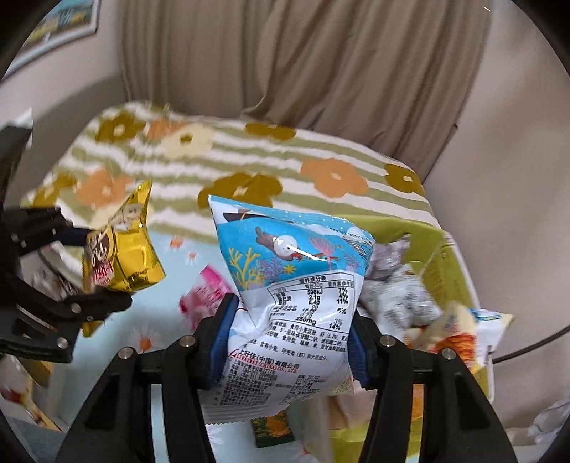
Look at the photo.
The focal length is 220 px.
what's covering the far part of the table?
a striped cloth with flowers
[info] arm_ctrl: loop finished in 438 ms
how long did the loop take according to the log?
438 ms
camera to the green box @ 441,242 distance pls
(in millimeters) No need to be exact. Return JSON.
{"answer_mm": 310}
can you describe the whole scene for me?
two black robot grippers are working over a table with a flowery, striped cloth on it. one holds a blue and white packet and the other a shiny gold one, while a yellow-green box full of packets sits on the right. there are beige curtains at the back.
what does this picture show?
a black gripper is holding a crinkly blue and white packet above a table, with another arm holding a gold packet at the left.
